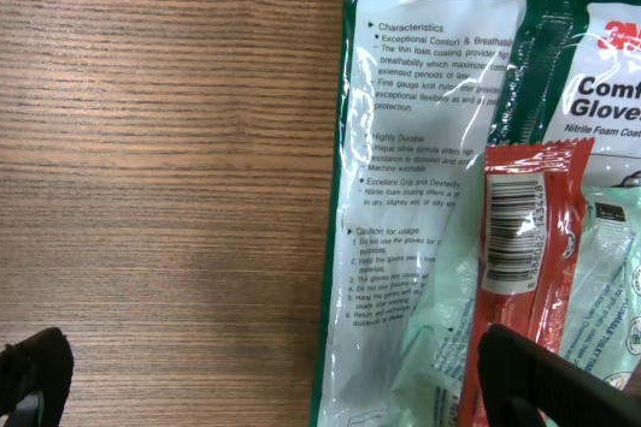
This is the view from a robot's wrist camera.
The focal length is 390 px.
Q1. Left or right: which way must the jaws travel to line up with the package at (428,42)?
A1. The answer is right.

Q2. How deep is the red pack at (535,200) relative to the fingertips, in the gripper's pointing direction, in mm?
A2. Estimated 19 mm.

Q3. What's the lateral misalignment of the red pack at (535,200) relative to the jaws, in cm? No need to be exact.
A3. Maybe 7 cm right.

